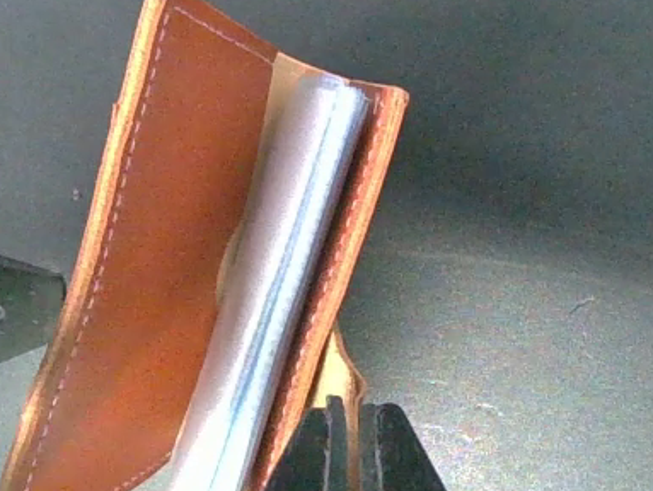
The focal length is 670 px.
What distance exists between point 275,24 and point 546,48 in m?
0.071

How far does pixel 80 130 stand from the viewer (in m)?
0.200

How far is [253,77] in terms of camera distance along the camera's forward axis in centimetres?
12.9

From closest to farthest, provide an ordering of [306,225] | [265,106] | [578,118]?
[306,225]
[265,106]
[578,118]

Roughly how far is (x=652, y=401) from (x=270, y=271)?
0.100 meters

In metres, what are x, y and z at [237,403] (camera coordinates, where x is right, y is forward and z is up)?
(-0.016, 0.121, -0.028)

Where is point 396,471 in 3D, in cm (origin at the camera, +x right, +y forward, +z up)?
(0.7, 7.2, -2.4)

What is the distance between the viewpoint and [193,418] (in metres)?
0.139

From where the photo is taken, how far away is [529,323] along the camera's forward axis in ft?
0.538

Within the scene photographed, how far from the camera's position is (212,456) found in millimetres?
126

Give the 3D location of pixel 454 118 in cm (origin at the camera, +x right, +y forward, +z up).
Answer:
(3.2, 16.5, 3.2)

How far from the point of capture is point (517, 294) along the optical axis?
0.164m

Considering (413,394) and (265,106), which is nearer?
(265,106)

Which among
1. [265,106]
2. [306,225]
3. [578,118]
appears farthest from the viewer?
[578,118]

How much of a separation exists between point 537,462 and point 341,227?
0.093 meters

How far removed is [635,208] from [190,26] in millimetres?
109

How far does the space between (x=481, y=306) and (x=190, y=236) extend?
78 millimetres

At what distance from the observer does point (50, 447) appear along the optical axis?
0.114 meters

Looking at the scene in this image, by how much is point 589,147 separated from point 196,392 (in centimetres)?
10.5

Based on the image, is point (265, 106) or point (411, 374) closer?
point (265, 106)

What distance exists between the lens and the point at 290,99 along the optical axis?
0.125m

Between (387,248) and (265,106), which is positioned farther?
(387,248)

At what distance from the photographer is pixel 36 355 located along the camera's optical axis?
21.3 cm
